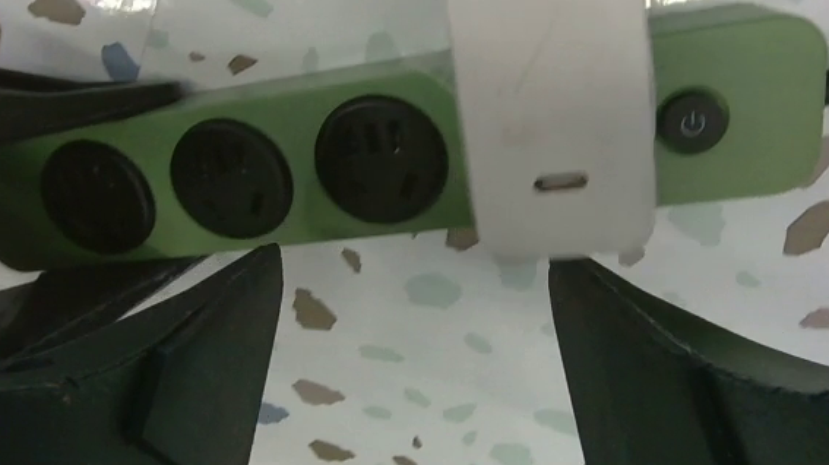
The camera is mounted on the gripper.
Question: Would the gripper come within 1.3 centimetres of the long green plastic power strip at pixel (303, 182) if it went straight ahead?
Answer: No

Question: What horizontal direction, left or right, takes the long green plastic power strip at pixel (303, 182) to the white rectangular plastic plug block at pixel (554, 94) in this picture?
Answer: Right

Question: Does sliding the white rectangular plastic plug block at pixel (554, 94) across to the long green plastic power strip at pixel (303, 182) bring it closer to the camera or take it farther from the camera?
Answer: Farther

